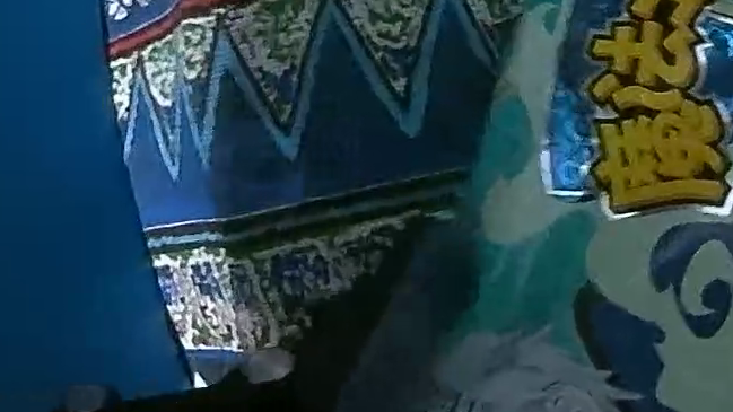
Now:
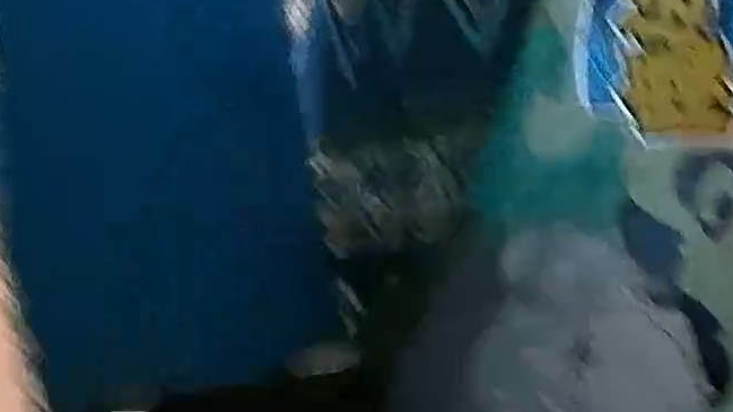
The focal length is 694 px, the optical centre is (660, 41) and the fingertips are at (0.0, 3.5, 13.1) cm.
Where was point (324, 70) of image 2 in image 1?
[154, 162]
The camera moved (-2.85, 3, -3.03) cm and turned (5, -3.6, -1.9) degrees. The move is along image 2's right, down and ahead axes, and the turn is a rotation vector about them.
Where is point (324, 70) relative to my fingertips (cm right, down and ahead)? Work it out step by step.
Match in image 1: (154, 162)
Lens distortion: too large to triangulate
Estimated depth: about 17.3 cm
Right of the camera: about -9.1 cm
Down from the camera: about 0.8 cm
From the fingertips = (right, down, depth) - fingertips = (-9.1, 0.8, 17.3) - (0.0, 3.5, 13.1) = (-9.1, -2.7, 4.2) cm
Would the fingertips close on that exact spot? no
